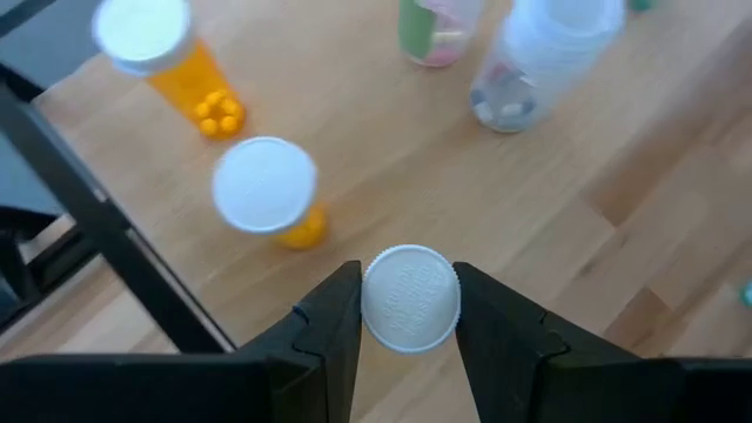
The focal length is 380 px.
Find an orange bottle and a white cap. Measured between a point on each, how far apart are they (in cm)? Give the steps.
Orange bottle: pixel (145, 33), depth ≈ 10.5 cm
White cap: pixel (411, 283), depth ≈ 9.3 cm
Difference in the image plane ≈ 9.9 cm
Depth difference = 10.5 − 9.3 = 1.2 cm
Distance = √(difference in the image plane² + depth difference²) = √(9.9² + 1.2²) = 10.0 cm
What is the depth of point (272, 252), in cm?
15.5
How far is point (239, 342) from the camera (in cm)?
14.9
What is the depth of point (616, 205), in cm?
31.5
